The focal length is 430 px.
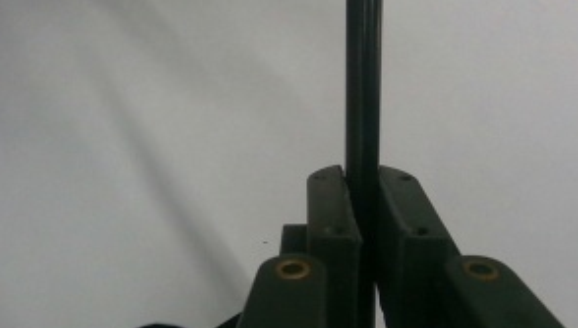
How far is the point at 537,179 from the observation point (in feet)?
0.691

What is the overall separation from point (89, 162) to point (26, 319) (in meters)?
0.062

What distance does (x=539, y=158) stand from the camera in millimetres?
221

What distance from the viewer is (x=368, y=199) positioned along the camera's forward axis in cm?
8.4

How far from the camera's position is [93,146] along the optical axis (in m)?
0.179

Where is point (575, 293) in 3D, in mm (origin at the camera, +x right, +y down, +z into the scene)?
(125, 56, 174)

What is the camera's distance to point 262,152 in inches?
7.54

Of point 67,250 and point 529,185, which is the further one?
point 529,185

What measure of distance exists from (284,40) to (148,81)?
3.09 inches

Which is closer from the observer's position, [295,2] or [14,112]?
[14,112]

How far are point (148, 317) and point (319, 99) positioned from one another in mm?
128

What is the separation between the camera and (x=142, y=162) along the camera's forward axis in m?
0.178

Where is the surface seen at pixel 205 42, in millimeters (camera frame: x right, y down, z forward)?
(-43, -63, 228)

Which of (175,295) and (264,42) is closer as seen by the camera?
(175,295)

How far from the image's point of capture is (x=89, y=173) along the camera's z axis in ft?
0.561

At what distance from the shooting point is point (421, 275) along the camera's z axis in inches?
2.71

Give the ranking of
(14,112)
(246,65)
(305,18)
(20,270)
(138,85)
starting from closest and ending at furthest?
(20,270), (14,112), (138,85), (246,65), (305,18)

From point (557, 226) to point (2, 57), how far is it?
0.265 m

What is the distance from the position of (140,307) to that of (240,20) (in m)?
0.164

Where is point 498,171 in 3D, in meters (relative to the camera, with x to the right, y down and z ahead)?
(0.106, 0.004, 0.209)

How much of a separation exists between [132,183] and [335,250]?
124mm

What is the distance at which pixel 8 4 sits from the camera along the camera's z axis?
8.59 inches

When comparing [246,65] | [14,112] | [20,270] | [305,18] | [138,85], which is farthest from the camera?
[305,18]
